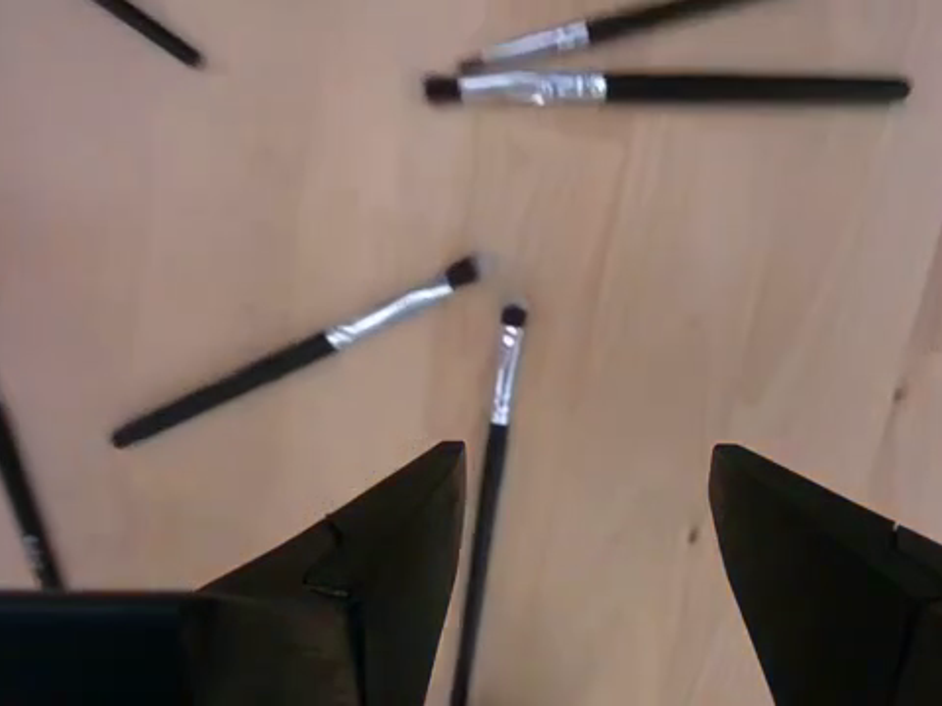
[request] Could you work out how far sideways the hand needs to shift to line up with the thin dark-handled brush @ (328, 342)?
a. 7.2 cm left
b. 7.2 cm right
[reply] a. 7.2 cm left
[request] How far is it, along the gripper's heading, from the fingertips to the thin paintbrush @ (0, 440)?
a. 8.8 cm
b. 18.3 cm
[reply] a. 8.8 cm
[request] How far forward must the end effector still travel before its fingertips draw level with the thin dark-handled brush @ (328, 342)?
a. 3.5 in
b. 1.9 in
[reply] a. 3.5 in
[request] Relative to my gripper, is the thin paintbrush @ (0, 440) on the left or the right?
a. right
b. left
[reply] b. left
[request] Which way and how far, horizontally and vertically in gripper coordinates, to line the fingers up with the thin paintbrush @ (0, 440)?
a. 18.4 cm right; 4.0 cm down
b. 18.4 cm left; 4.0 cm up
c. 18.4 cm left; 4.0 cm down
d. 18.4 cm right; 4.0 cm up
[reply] c. 18.4 cm left; 4.0 cm down
